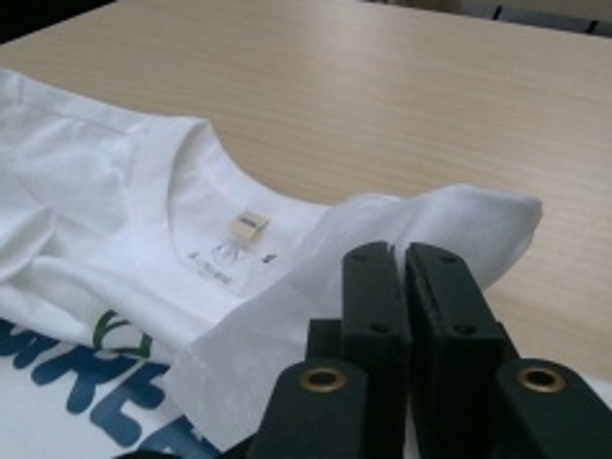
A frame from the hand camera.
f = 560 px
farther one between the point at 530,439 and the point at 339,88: the point at 339,88
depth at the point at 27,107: 25.0cm
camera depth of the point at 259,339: 16.5cm
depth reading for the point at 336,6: 53.9cm
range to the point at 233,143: 34.7cm
